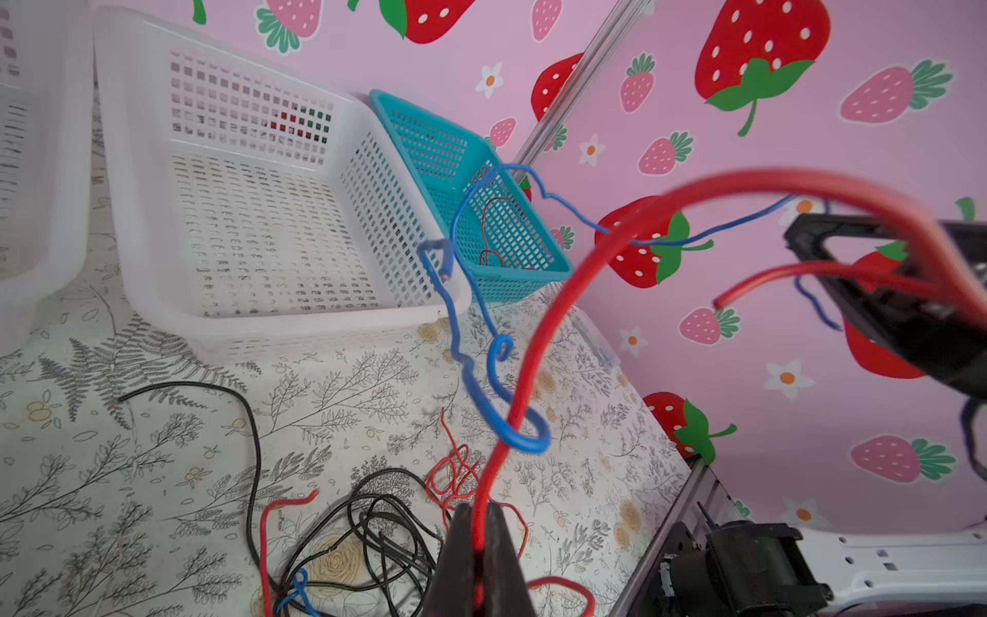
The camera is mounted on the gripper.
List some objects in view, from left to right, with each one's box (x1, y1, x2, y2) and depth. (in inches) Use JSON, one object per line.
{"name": "white plastic basket", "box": [95, 8, 447, 364], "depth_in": 15.8}
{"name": "black cable", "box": [118, 380, 443, 617], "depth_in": 11.1}
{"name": "teal plastic basket", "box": [371, 90, 573, 302], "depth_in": 25.2}

